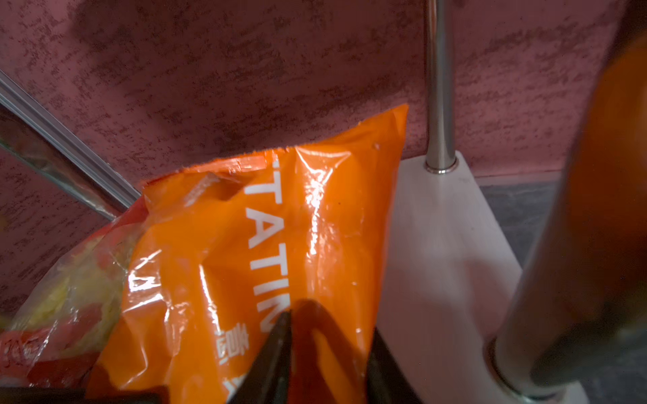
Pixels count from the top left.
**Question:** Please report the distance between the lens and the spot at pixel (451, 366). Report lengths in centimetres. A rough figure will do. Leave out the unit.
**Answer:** 12

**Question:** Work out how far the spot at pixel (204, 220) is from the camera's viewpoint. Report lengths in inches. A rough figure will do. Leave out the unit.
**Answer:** 4

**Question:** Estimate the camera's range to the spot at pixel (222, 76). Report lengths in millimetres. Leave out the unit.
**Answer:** 300

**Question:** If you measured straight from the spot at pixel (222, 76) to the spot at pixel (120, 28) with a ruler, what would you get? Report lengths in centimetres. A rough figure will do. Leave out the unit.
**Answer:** 14

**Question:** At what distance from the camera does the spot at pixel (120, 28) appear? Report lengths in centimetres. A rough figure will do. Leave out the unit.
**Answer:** 29

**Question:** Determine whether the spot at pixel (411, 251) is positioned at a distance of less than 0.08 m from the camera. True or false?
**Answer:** False.

